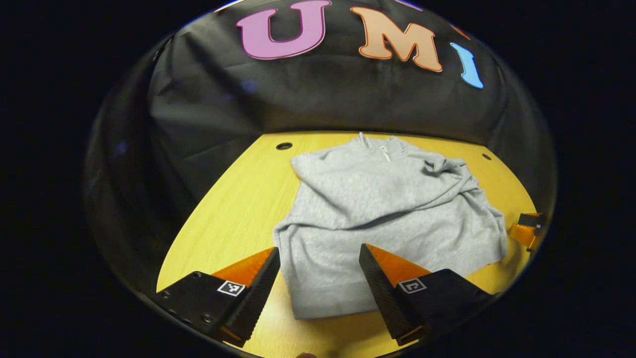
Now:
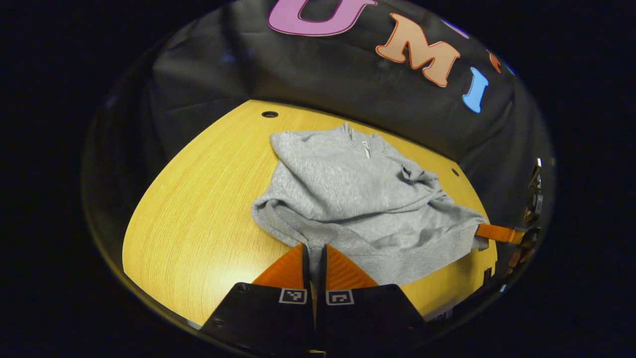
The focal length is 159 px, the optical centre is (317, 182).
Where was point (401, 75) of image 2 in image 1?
[396, 71]
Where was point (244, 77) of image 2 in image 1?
[248, 114]
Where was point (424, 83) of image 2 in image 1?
[421, 73]
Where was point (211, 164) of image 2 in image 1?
[237, 201]
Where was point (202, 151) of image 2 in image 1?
[228, 189]
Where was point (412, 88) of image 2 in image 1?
[413, 82]
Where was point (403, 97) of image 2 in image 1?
[407, 94]
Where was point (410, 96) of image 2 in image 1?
[412, 91]
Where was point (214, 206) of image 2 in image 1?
[244, 239]
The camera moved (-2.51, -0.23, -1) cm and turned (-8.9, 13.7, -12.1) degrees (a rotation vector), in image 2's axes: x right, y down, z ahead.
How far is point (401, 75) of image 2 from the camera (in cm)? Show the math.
Same point in image 1: (396, 71)
Lens distortion: too large to triangulate
Estimated depth ≈ 36.1 cm
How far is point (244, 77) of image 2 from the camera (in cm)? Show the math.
Same point in image 1: (248, 114)
Lens distortion: too large to triangulate
Estimated depth ≈ 38.8 cm
